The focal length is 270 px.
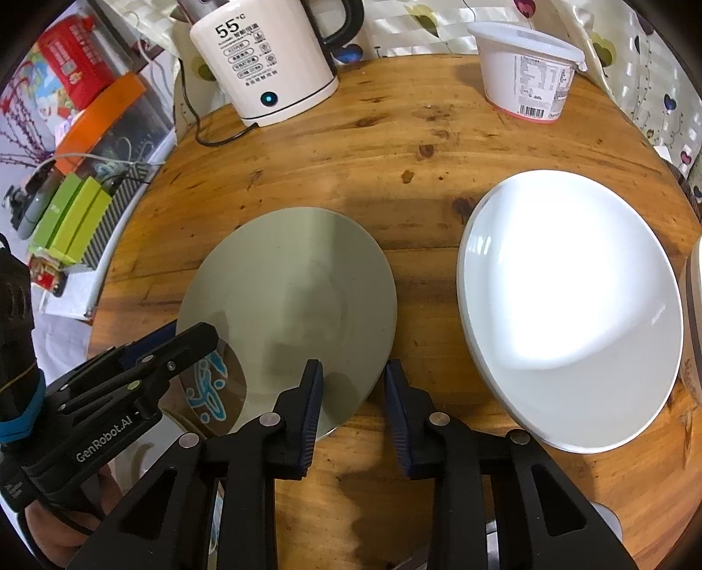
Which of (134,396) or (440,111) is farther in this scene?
(440,111)

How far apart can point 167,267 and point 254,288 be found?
13.2 cm

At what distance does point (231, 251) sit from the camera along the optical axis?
17.7cm

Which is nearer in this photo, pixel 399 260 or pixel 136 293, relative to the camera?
pixel 399 260

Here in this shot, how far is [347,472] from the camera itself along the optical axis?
0.392ft

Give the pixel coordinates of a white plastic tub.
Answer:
(527, 70)

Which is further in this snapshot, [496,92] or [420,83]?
[420,83]

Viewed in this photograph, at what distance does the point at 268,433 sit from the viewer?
68mm

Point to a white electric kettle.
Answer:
(263,57)

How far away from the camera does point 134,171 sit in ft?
1.144

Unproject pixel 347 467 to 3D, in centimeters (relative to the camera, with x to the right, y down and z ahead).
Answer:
(-0.1, 8.8, 12.0)

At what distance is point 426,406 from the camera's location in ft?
0.269

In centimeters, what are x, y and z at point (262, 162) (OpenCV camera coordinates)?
(-9.0, -13.9, 24.0)

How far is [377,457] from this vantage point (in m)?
0.119

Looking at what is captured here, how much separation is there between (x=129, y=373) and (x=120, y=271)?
275mm

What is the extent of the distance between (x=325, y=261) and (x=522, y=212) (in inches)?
4.23

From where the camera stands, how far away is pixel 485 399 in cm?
11.6

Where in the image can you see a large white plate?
[571,307]

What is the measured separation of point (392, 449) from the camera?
11.9 centimetres

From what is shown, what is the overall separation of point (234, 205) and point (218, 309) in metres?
0.109
